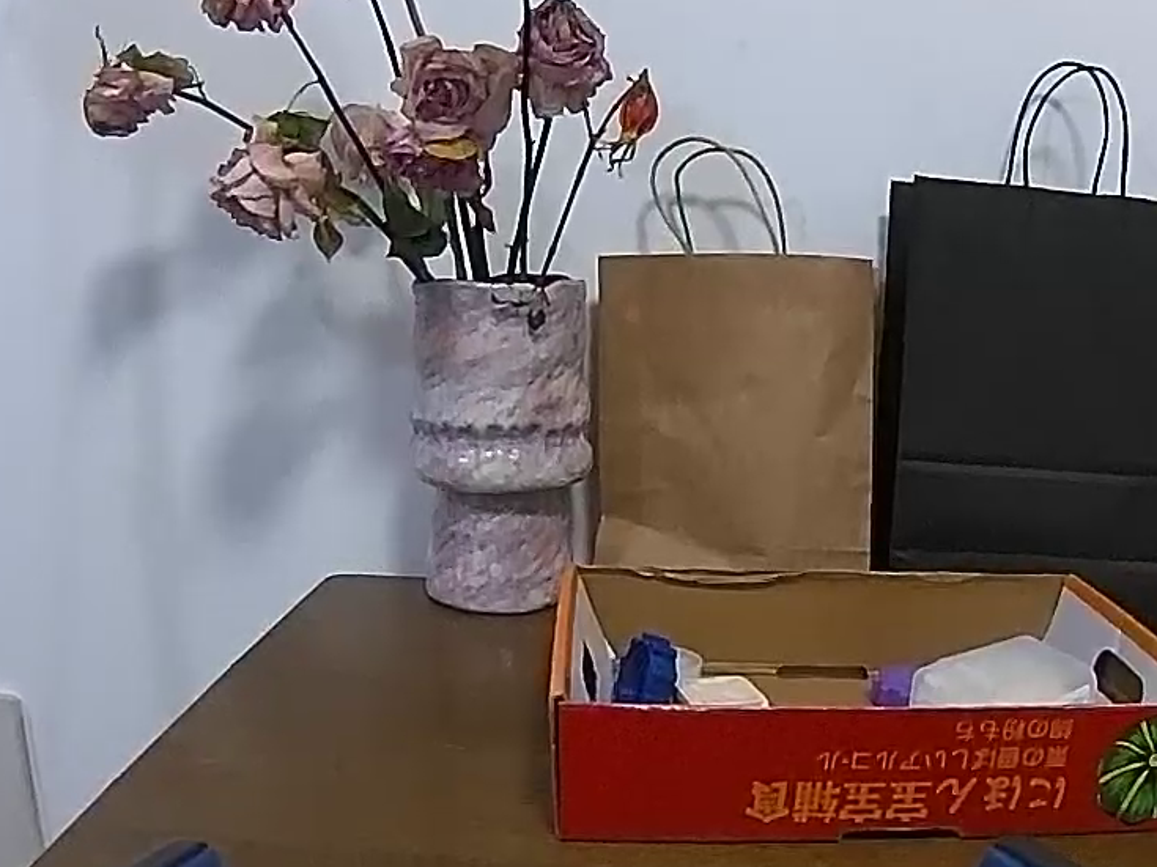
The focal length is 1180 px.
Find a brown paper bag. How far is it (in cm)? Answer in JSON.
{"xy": [735, 364], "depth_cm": 85.2}
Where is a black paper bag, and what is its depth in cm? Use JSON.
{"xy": [1060, 335], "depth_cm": 77.6}
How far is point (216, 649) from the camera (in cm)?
102.1
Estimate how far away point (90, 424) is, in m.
0.977
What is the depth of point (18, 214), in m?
0.932
